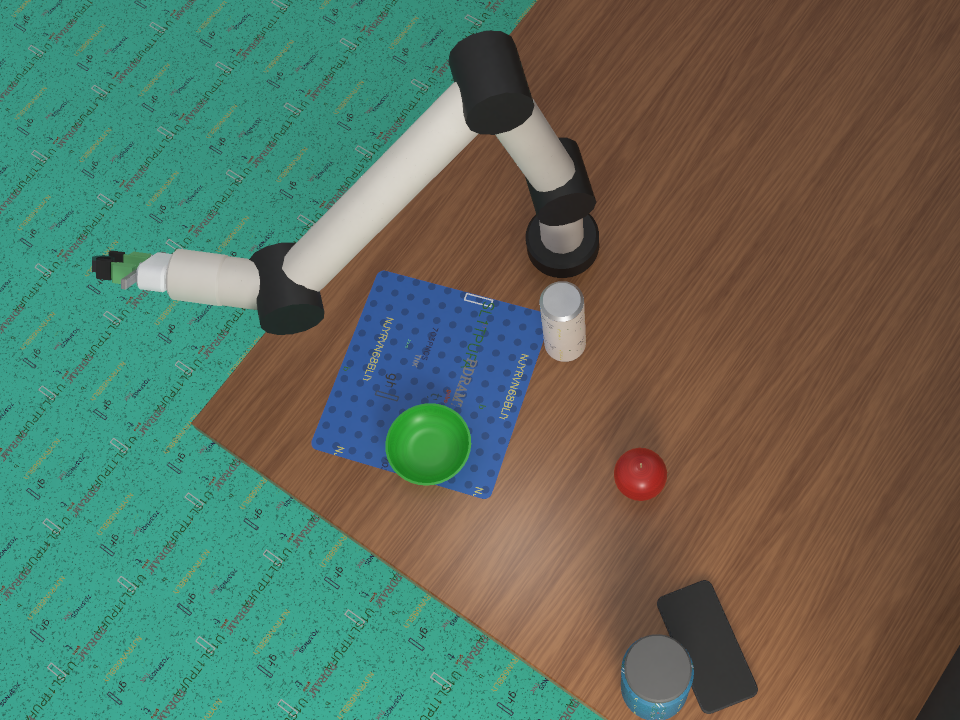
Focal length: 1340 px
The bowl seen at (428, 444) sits 1.68 m from the camera.
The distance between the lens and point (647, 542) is 1.61 m.
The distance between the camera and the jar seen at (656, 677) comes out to 1.41 m.
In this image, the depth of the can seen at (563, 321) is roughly 1.59 m.
